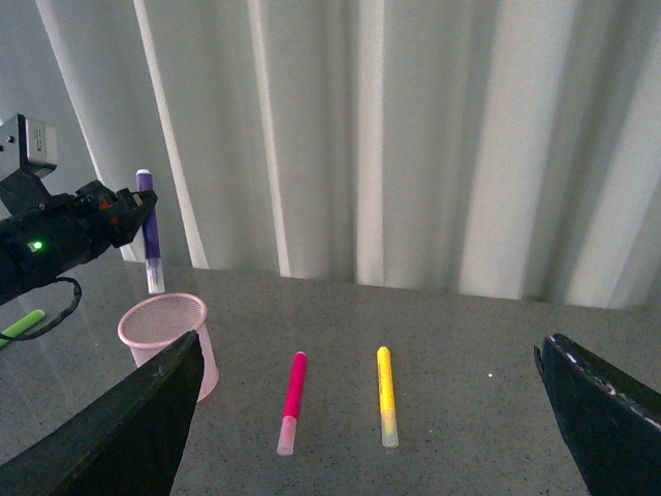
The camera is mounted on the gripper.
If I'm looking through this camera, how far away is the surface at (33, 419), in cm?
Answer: The camera is 45 cm from the surface at (33, 419).
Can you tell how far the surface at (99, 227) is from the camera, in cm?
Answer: Approximately 36 cm.
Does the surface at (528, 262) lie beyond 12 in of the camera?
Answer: Yes.
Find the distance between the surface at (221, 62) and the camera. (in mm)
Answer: It's roughly 572 mm from the lens.
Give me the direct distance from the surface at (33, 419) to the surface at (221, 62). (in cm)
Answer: roughly 50 cm
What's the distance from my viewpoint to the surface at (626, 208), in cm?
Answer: 52 cm.
